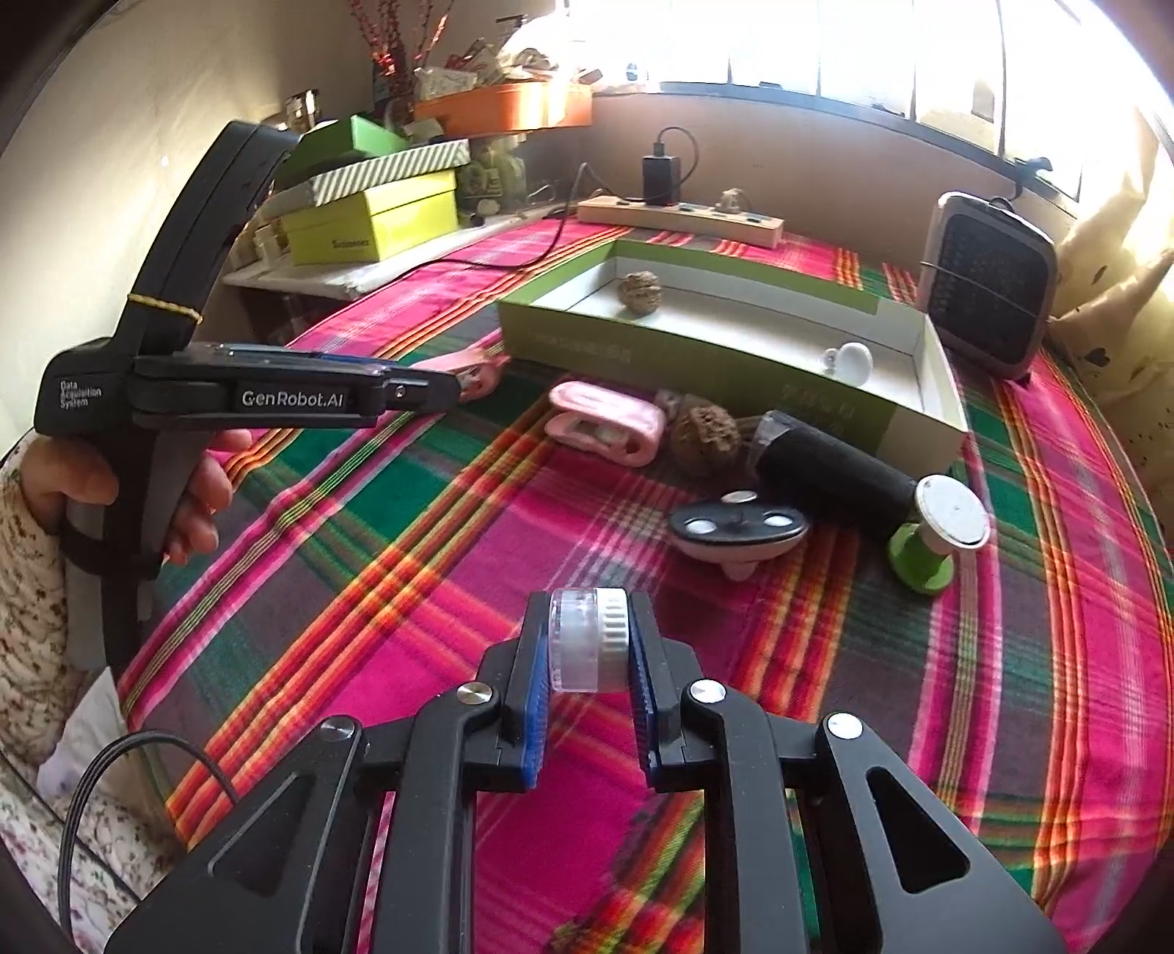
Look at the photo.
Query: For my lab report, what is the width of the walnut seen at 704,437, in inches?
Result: I'd put it at 1.1in.
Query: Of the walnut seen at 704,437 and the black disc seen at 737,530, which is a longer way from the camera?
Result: The walnut sits farther back.
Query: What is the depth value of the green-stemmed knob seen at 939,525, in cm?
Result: It's roughly 11.3cm from the lens.
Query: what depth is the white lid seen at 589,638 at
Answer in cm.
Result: Looks like 9.8cm.
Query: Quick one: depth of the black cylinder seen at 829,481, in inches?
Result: Maybe 5.8in.
